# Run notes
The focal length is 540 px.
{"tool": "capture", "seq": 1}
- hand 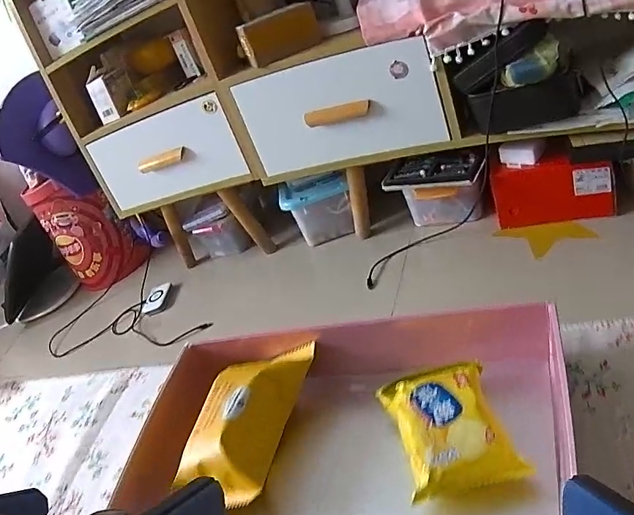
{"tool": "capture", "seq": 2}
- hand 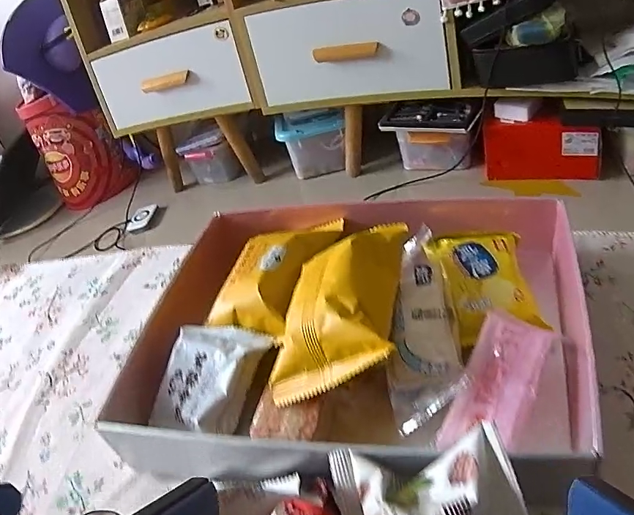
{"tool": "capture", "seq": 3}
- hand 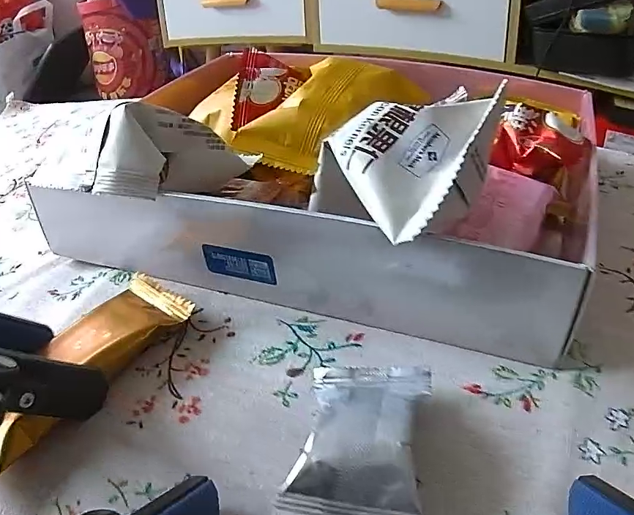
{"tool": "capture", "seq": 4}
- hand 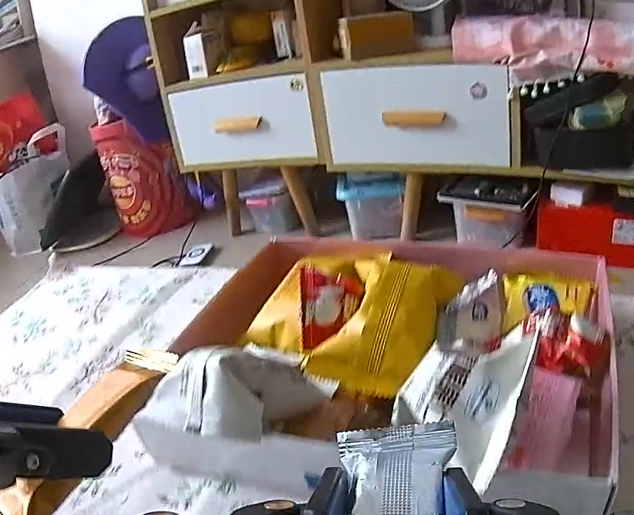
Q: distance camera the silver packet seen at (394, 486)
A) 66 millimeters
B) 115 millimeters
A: B) 115 millimeters
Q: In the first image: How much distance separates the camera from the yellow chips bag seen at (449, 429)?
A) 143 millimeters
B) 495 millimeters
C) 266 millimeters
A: C) 266 millimeters
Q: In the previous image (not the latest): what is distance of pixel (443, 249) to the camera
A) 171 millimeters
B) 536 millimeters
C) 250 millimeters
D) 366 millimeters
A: A) 171 millimeters
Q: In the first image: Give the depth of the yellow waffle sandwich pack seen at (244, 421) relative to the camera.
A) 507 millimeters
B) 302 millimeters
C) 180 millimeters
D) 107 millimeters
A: B) 302 millimeters
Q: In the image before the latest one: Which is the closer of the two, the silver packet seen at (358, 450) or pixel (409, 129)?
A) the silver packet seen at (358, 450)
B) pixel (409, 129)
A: A) the silver packet seen at (358, 450)
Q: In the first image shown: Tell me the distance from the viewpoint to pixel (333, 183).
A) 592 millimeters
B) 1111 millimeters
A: B) 1111 millimeters
